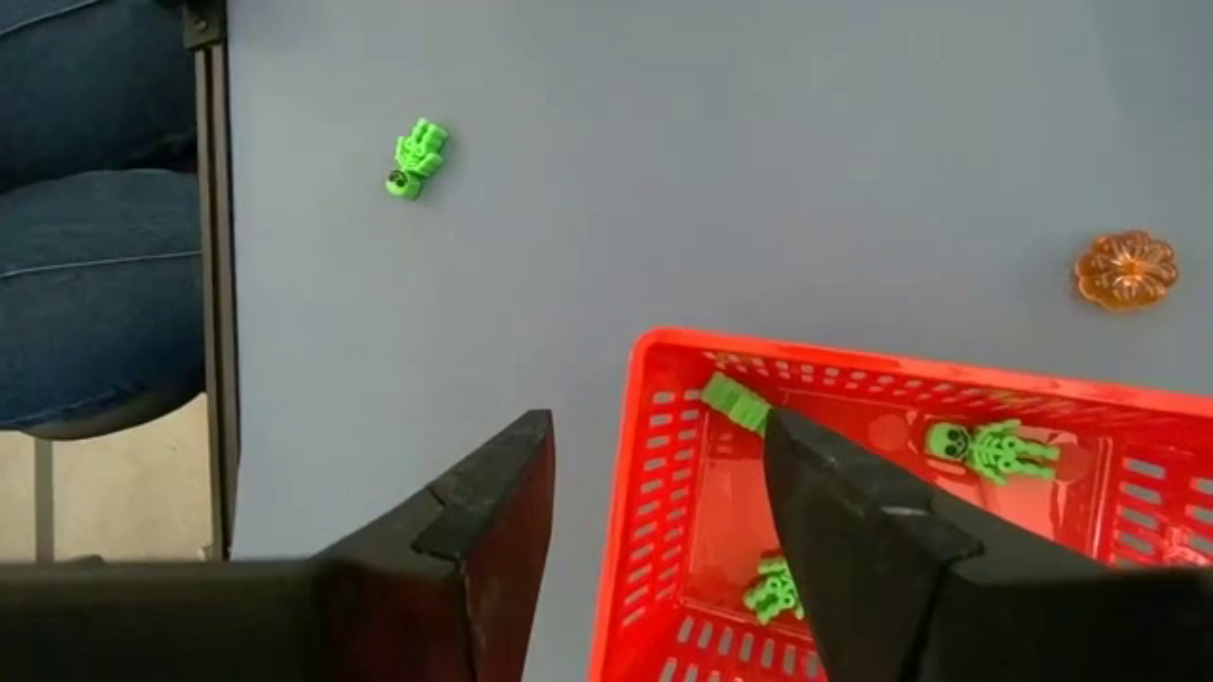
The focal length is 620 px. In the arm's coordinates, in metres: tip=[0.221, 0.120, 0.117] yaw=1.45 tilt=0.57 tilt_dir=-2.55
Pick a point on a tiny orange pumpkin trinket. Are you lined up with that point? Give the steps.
Tiny orange pumpkin trinket: at (1126, 271)
Going straight down, the gripper lands at: (752, 415)
Gap right in the picture ≈ 0.105 m
Gap up in the picture ≈ 0.043 m
Picture right, in the arm's axes = (cos(yaw), sin(yaw)) = (cos(1.45), sin(1.45)) = (0.121, 0.993)
Picture up, in the arm's axes = (-sin(yaw), cos(yaw)) = (-0.993, 0.121)
Move = gap right * picture right + gap up * picture up = 0.105 * (0.121, 0.993) + 0.043 * (-0.993, 0.121) = (-0.030, 0.109) m
Target = tip + move = (0.221, 0.120) + (-0.030, 0.109) = (0.191, 0.229) m
Length of the move = sqrt((-0.030)^2 + 0.109^2) = 0.113 m
Lined up (within 0.02 m)? 0.113 >= 0.02, so no
